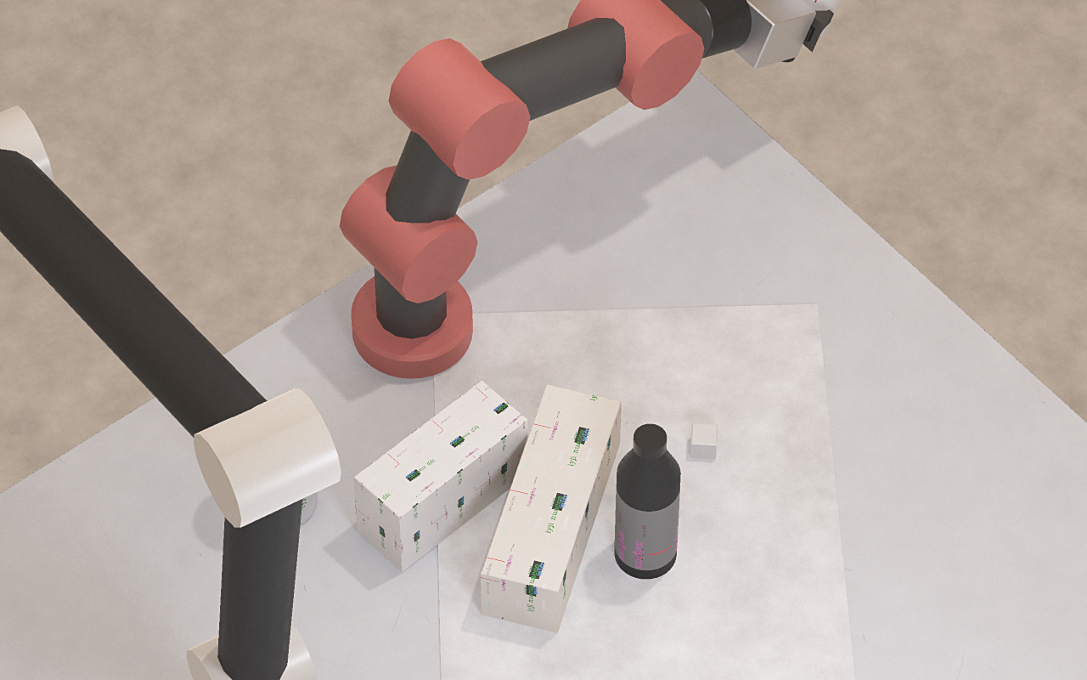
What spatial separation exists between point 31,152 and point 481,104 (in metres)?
0.424

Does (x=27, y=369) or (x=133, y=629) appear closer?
(x=133, y=629)

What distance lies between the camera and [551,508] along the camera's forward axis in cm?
350.0

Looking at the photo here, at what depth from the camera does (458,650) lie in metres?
3.490

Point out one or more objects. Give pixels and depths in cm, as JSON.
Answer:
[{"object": "bottle", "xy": [647, 506], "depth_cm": 344.2}]

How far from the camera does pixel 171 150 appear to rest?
16.582 ft

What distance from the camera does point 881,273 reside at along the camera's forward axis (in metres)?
3.755

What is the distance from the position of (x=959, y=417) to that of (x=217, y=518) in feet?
2.320

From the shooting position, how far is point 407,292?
11.672ft

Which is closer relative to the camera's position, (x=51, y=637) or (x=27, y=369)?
(x=51, y=637)

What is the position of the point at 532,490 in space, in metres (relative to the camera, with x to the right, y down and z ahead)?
(-0.010, 0.137, 3.513)

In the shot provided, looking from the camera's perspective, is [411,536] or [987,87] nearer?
[411,536]

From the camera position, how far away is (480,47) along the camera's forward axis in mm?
5164

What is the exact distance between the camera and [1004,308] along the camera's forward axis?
192.80 inches

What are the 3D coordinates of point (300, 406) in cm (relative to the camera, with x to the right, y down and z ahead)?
(-18.5, 5.1, 291.9)

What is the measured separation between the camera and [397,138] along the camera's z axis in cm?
506.6

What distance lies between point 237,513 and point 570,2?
2.390 meters

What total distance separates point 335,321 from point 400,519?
31.2 centimetres
